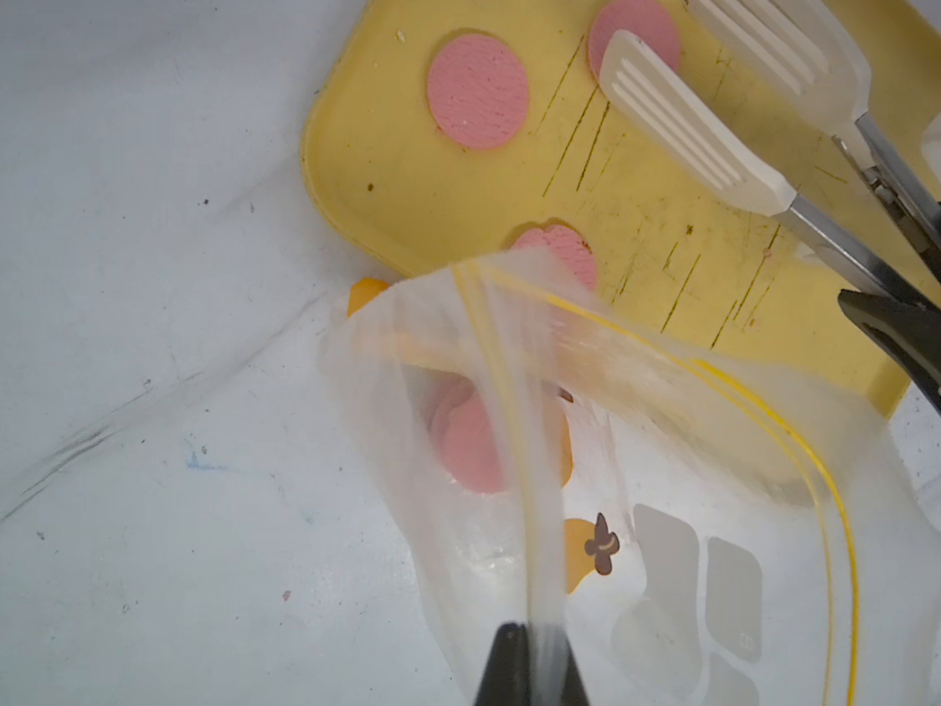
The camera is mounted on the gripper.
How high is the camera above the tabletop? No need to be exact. It's 10 inches up.
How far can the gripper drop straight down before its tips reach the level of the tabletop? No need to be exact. The tips are 6 inches up.
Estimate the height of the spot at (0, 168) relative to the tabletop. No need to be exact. It's 0 inches up.
